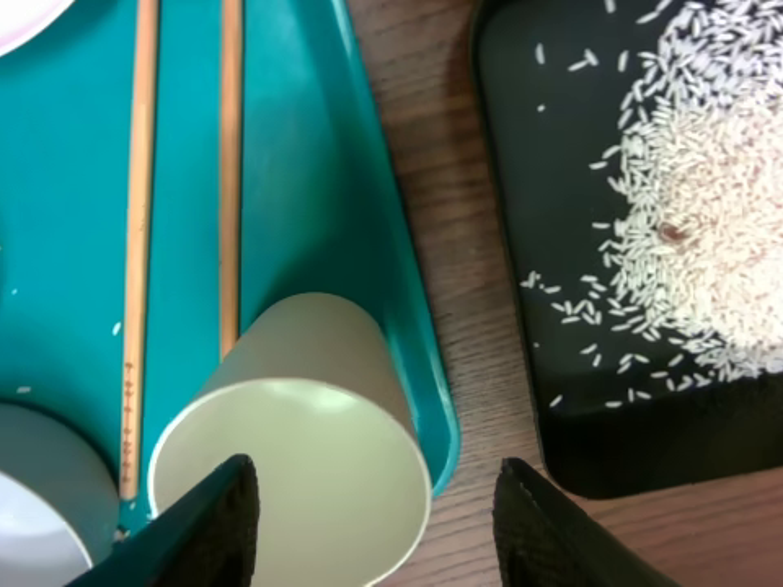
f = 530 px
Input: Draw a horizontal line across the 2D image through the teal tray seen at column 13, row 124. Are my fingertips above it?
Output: no
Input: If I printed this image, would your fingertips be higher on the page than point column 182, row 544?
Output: yes
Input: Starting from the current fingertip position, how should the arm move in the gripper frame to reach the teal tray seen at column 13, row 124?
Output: 5.1 inches to the left / 1.9 inches up / 4.8 inches forward
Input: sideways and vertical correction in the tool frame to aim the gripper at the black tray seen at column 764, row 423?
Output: 6.1 inches to the right / 2.5 inches down
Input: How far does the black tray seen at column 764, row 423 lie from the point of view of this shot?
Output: 8.3 inches
